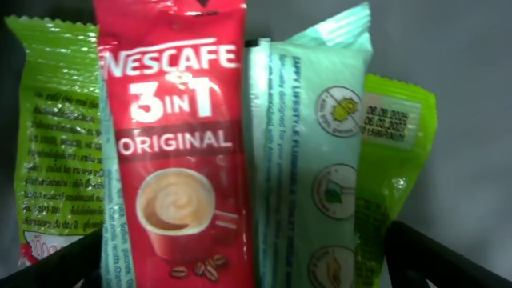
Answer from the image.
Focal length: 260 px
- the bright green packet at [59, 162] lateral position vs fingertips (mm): left 66
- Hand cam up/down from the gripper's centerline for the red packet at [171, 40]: up
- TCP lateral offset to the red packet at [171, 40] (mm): left 18
